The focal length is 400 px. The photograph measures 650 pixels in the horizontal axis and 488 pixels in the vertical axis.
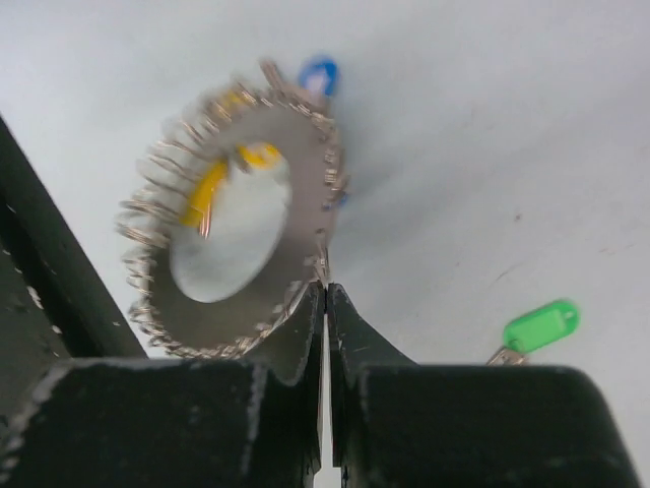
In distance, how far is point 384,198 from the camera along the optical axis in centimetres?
24.5

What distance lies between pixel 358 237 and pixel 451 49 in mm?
127

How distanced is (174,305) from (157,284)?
2.2 cm

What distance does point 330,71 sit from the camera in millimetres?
241

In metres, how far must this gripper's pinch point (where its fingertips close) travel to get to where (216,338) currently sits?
0.062

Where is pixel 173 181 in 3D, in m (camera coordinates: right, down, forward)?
(-0.094, -0.039, 0.238)

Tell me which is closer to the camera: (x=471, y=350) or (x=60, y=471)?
(x=60, y=471)

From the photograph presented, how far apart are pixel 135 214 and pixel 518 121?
0.799ft

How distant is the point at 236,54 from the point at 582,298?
0.263 m

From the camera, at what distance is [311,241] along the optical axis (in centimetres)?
17.6

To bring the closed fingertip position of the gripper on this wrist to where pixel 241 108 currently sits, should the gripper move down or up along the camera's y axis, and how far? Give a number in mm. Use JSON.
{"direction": "up", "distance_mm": 94}

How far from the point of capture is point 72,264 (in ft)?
0.842

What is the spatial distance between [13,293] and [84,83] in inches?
5.55

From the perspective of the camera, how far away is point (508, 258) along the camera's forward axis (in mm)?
246

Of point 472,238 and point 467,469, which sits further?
point 472,238

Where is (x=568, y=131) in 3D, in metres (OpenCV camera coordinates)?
(0.146, -0.070, 0.240)

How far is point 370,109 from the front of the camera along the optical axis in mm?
242

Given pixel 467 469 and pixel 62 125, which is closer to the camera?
pixel 467 469

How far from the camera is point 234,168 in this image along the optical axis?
0.246 meters

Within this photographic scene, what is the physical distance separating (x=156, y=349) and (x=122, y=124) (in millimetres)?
143

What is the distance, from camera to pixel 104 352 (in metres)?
0.258

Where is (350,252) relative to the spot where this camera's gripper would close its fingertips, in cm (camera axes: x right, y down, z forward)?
(1.4, -1.3, 9.8)

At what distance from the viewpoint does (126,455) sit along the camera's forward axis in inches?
1.18

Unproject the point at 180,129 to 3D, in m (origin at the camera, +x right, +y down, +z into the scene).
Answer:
(-0.091, -0.071, 0.242)

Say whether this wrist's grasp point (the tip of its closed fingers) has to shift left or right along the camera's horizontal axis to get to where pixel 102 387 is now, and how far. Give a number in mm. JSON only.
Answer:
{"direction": "left", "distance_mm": 18}
